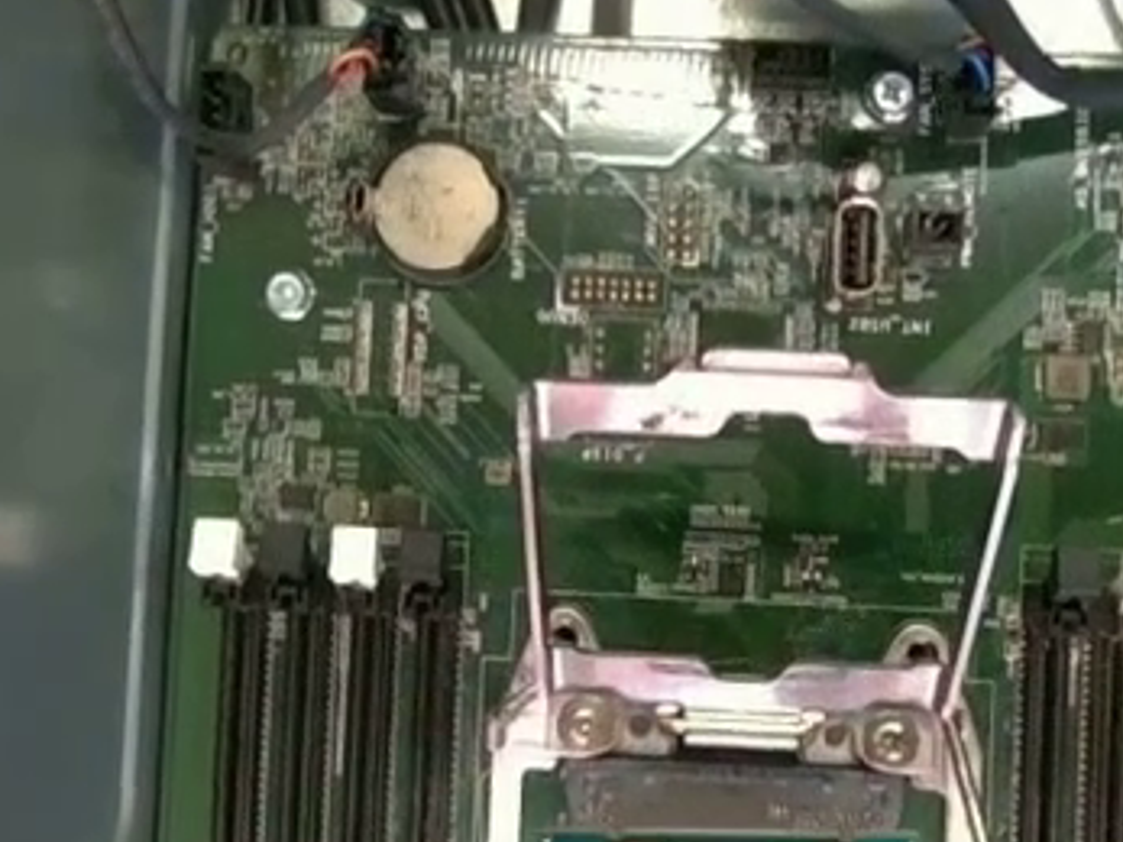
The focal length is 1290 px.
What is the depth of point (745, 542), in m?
0.202
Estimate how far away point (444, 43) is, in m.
0.208
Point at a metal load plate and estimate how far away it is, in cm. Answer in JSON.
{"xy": [771, 396], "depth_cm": 15.3}
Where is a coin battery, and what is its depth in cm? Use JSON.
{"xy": [428, 208], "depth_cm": 20.1}
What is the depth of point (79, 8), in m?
0.171
